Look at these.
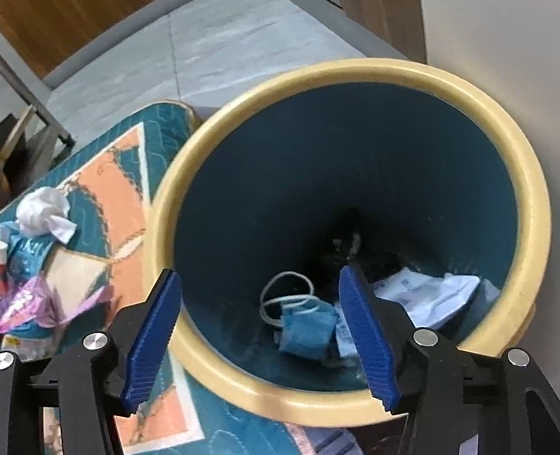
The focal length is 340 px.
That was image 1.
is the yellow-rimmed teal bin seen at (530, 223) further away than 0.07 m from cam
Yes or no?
Yes
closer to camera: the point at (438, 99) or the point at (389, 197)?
The point at (438, 99)
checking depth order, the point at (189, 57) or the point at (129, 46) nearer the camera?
The point at (189, 57)
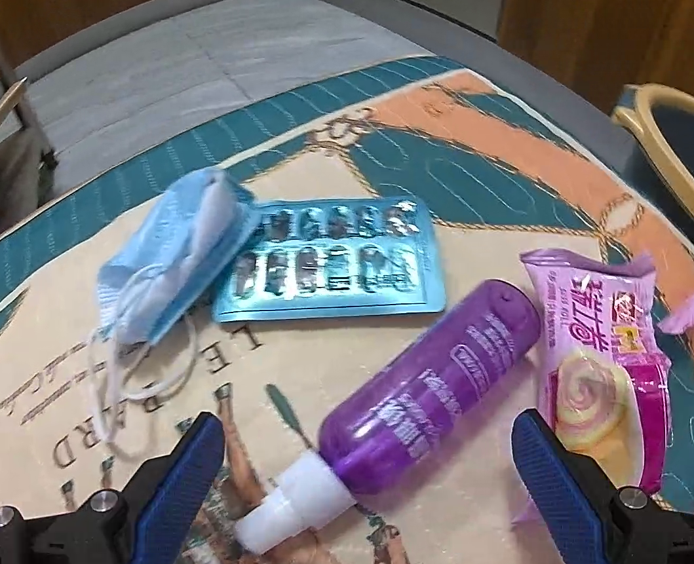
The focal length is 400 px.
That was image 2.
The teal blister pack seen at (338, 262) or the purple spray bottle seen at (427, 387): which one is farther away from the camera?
The teal blister pack
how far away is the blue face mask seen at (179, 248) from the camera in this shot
0.152 m
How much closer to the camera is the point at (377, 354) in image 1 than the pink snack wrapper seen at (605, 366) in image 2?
0.021 m
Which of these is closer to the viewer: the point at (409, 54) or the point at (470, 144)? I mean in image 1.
The point at (470, 144)
